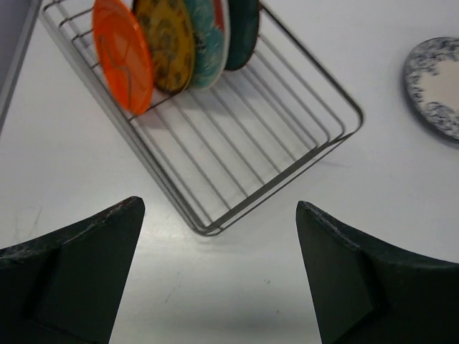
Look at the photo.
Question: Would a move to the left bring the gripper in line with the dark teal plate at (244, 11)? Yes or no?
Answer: No

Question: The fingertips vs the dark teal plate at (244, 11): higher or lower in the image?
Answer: The fingertips are lower in the image.

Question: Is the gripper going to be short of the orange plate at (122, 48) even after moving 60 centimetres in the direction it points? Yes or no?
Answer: No

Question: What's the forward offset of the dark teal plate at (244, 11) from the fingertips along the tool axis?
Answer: It's 26.3 centimetres.

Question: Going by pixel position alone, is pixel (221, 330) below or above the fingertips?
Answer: In the image, pixel (221, 330) is below the fingertips.

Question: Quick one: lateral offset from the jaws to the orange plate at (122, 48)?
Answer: From here, 13.3 centimetres left.

